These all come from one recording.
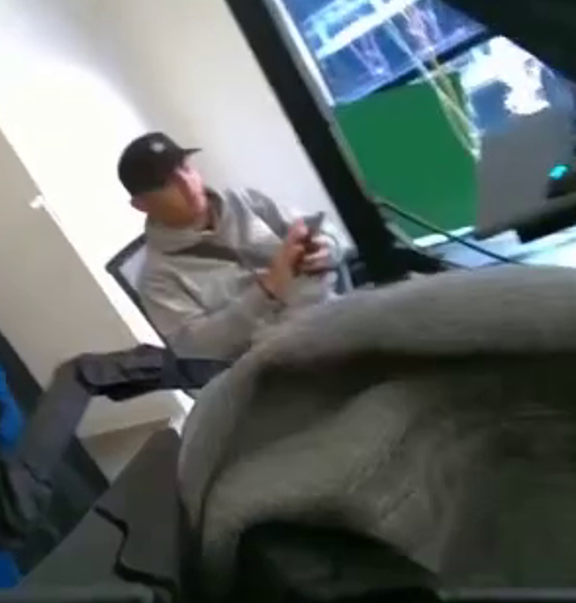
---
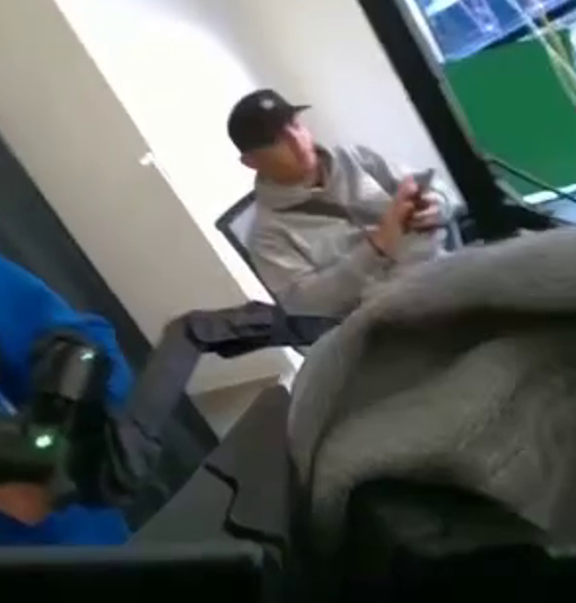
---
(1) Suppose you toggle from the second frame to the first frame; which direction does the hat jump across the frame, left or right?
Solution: left
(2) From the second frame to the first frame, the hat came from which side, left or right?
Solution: right
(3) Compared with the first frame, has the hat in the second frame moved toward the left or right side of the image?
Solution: right
